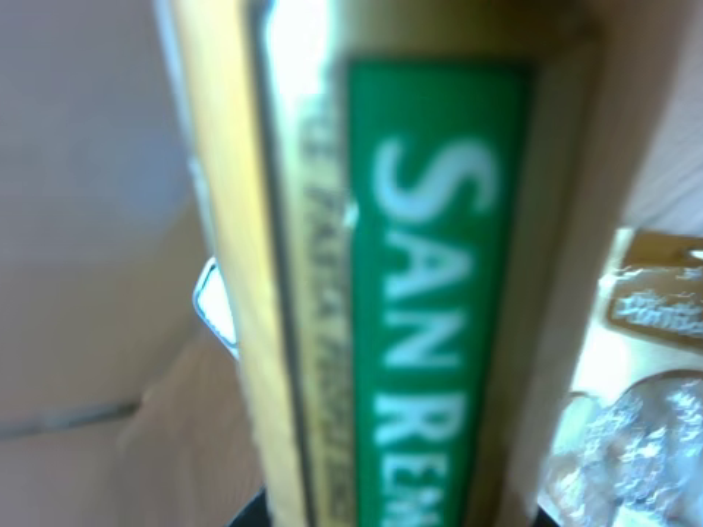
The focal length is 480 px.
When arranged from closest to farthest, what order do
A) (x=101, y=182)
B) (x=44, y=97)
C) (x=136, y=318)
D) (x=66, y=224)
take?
(x=44, y=97) → (x=101, y=182) → (x=66, y=224) → (x=136, y=318)

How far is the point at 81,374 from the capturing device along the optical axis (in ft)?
2.948

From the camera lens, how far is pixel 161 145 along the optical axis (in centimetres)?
46.6

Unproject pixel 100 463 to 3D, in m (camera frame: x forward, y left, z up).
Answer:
(1.159, 0.583, -0.468)

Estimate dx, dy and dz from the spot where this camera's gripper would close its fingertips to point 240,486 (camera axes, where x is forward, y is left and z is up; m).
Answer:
(0.580, 0.160, -0.276)

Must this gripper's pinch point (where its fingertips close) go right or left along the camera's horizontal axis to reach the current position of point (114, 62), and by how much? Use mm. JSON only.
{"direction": "left", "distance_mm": 188}

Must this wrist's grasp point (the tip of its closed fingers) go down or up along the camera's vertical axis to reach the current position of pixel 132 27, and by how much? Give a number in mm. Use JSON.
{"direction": "up", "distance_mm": 206}

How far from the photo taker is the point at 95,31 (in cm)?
35.2

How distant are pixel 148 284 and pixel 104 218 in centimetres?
17.1

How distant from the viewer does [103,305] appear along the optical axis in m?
0.697

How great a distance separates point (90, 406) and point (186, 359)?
16.10 inches

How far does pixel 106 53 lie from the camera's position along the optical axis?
0.368 m

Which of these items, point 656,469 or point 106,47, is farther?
point 106,47

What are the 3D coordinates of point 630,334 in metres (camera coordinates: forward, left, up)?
(0.290, -0.180, -0.046)

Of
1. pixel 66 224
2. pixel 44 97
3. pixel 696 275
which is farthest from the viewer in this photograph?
pixel 66 224

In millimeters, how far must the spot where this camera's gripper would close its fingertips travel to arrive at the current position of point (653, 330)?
260

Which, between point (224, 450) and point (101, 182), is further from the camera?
point (224, 450)

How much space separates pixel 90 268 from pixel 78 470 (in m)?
0.760

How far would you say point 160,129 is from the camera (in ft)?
1.466

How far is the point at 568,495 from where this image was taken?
321 millimetres

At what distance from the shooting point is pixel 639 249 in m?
0.289

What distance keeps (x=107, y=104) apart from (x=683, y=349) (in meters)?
0.461

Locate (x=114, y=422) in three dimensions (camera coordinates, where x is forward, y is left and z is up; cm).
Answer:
(112.5, 53.4, -36.2)

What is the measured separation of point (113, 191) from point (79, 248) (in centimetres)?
11.1

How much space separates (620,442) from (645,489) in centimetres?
3.0

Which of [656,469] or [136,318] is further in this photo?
[136,318]

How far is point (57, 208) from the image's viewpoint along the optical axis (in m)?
0.498
